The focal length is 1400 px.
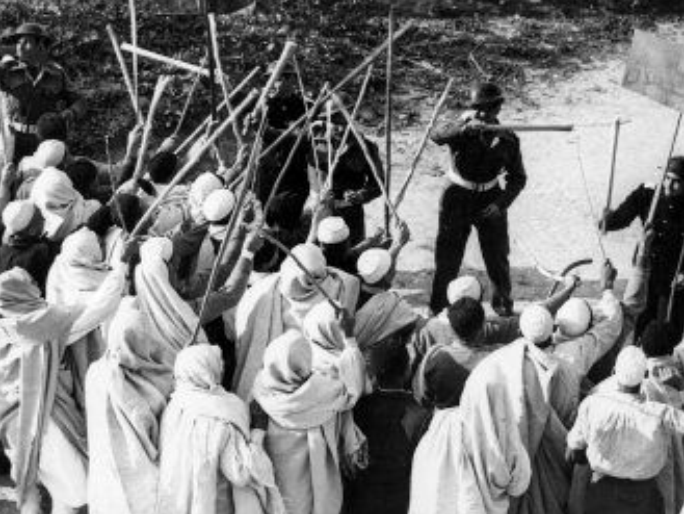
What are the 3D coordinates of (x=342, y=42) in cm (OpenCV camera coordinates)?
(0, -195, 1271)

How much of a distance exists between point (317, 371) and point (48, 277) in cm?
179

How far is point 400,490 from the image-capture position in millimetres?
6384

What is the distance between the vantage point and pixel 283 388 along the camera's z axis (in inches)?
231

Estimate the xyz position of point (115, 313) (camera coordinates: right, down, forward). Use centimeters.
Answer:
(-107, 27, 675)

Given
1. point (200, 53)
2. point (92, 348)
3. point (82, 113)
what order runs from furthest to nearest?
point (200, 53), point (82, 113), point (92, 348)

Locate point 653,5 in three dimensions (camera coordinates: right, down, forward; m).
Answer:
(3.21, -2.59, 14.15)

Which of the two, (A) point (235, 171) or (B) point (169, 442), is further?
(A) point (235, 171)

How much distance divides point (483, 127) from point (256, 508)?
11.4 feet

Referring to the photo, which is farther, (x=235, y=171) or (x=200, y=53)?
(x=200, y=53)

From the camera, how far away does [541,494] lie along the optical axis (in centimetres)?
634

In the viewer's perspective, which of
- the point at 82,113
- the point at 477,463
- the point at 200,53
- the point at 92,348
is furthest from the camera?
the point at 200,53

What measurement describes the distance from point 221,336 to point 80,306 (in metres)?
1.04

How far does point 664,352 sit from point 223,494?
2.06m

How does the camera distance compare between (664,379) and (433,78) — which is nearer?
(664,379)

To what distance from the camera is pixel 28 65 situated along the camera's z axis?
9.98m

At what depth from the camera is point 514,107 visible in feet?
40.1

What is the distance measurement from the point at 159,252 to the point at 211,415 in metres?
1.20

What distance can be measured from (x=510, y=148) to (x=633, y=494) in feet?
11.5

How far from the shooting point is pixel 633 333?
8.15m

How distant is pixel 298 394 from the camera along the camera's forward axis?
5861mm

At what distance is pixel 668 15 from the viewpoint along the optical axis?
14.1m

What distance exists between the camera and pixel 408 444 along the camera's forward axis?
250 inches
